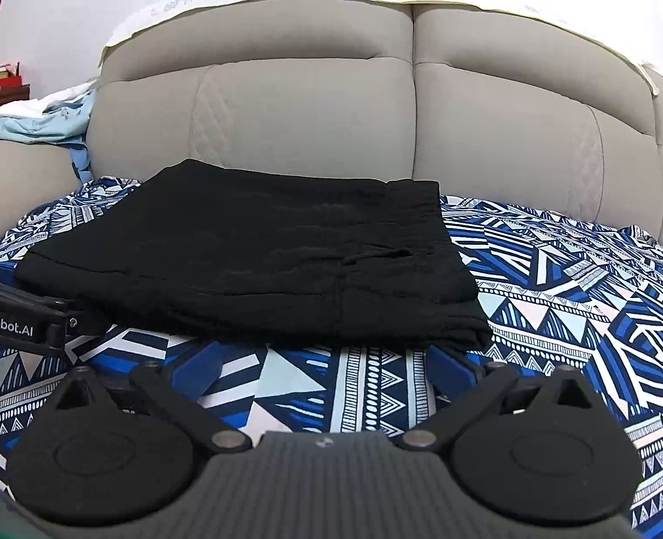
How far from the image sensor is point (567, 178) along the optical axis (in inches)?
16.93

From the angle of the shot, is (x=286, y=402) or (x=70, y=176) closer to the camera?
(x=286, y=402)

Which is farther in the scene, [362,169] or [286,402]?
[362,169]

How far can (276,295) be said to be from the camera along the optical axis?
5.61 inches

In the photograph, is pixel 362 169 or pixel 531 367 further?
pixel 362 169

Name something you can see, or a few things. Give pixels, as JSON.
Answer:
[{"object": "light blue garment", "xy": [35, 122]}]

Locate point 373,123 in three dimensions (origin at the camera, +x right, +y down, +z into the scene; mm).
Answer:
(63, -219, 456)

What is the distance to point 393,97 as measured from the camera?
0.45 meters

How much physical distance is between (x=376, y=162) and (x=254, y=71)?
25.3 centimetres

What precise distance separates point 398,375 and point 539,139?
0.49 meters

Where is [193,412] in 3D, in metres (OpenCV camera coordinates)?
(-0.032, 0.033, 0.065)

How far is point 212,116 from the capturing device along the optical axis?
1.530ft

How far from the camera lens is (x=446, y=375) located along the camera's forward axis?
10.8cm

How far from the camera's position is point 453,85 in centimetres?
43.9

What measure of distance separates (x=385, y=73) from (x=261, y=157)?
0.24 meters

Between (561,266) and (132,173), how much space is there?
2.169 feet

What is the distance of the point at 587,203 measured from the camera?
43.3cm

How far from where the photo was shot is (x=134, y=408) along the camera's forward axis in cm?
7.3
